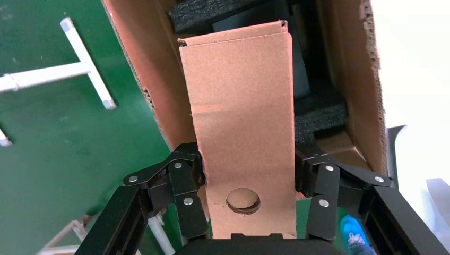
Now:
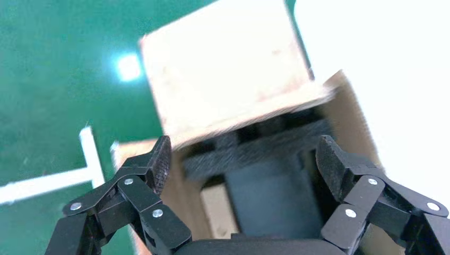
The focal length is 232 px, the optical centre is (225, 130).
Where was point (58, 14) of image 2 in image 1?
out of view
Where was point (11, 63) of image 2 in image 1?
out of view
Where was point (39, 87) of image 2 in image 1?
out of view
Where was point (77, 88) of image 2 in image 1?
out of view
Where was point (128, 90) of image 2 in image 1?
out of view
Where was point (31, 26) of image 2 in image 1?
out of view
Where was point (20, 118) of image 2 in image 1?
out of view
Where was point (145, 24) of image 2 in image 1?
out of view
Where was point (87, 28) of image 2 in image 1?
out of view
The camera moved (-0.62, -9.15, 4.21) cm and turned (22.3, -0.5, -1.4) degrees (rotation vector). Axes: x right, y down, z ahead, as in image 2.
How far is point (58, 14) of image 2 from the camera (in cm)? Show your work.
Same point in image 1: out of view, so can't triangulate
Depth: about 54.2 cm
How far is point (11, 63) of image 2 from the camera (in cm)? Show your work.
Same point in image 1: out of view, so can't triangulate
Depth: about 57.3 cm
